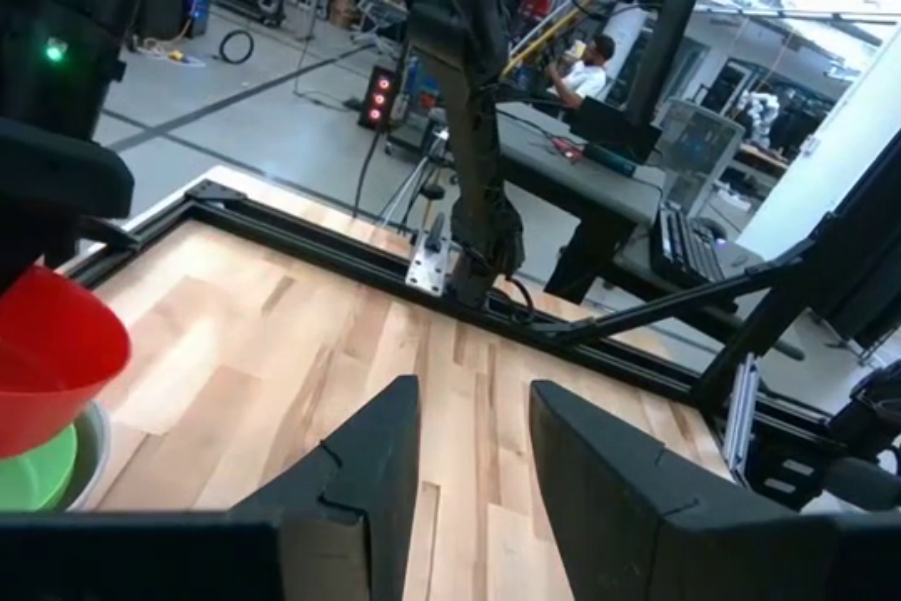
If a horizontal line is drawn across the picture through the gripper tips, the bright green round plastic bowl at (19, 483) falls below it.
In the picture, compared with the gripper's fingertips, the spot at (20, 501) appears lower.
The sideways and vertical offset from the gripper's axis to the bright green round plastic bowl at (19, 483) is 25.3 cm left and 15.2 cm down.
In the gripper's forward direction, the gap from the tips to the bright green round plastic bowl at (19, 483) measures 16.5 cm.
